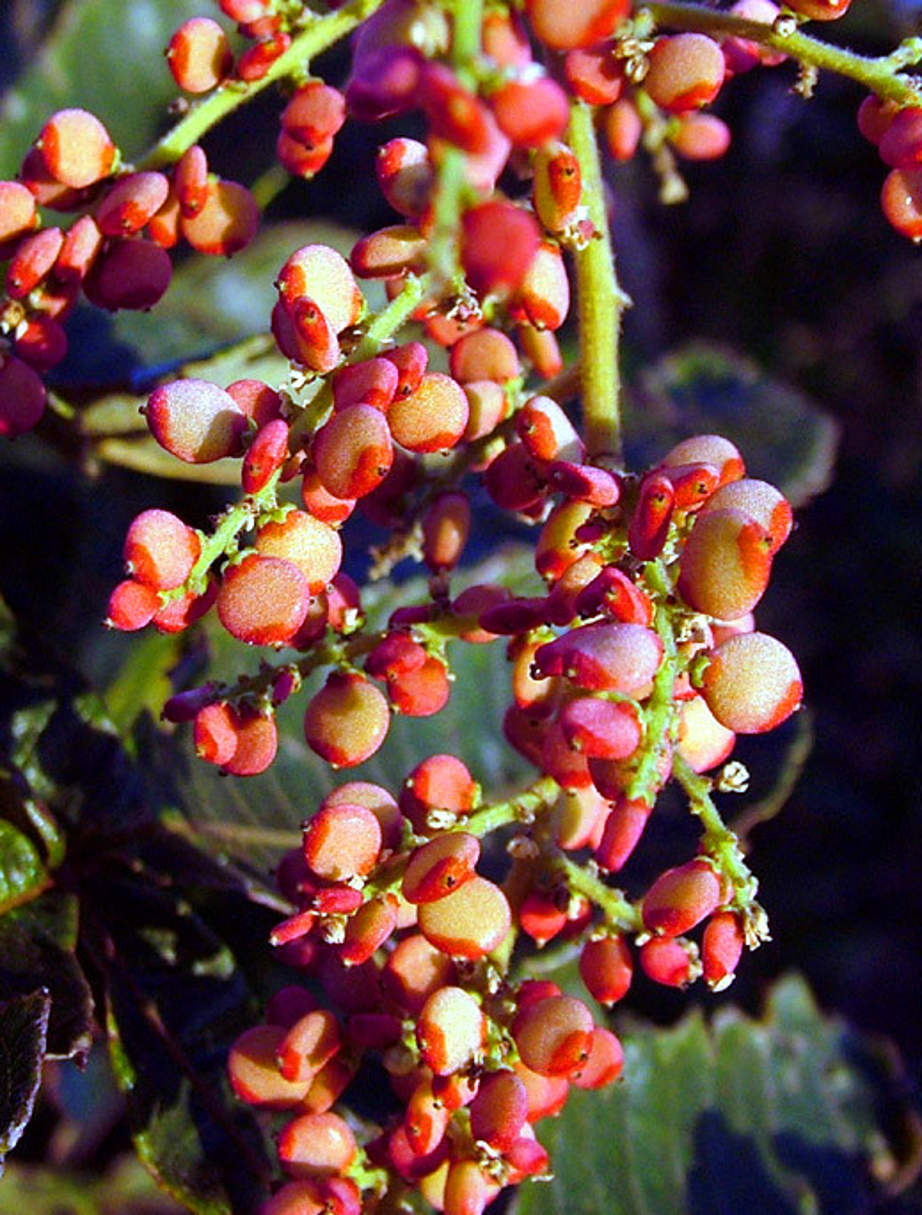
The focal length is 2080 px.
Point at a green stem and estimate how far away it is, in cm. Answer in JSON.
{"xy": [597, 301], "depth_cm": 11.8}
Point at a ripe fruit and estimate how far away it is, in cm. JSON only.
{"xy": [725, 563], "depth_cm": 10.1}
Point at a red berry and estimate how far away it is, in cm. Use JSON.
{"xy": [752, 682], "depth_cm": 10.3}
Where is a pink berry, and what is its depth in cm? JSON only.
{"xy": [196, 421], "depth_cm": 10.4}
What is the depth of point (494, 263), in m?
0.079
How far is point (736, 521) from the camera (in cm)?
10.1
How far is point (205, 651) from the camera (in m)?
0.153
